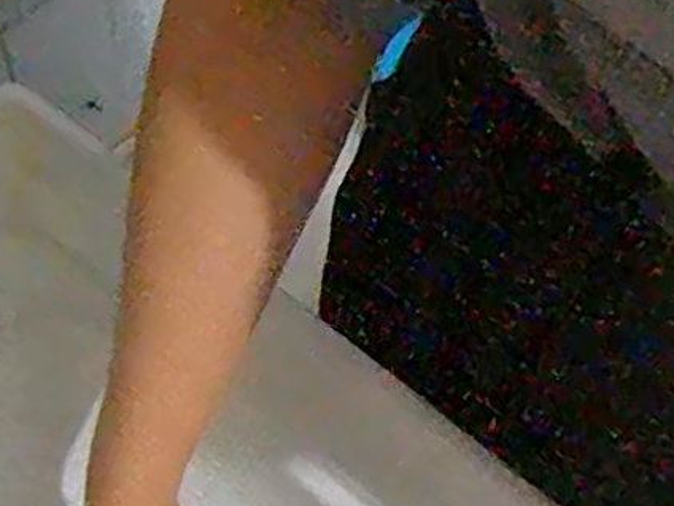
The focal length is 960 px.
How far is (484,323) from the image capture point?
39.7cm

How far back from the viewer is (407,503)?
1.576ft

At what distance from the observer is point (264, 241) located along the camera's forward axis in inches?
14.90

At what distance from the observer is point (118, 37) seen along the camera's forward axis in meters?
0.593

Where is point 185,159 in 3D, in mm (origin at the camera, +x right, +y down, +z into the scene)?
(-59, -36, 367)

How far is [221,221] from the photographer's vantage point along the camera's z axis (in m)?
0.374

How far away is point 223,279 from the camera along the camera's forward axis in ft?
1.237

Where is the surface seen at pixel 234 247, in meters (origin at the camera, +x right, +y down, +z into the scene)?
(-0.041, -0.002, 0.376)

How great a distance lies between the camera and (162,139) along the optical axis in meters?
0.364

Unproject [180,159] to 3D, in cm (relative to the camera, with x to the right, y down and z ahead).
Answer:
(-6.1, -3.6, 36.6)

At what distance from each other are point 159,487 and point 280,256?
108 millimetres

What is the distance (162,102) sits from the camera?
36.1 cm

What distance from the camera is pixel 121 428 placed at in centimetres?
38.1
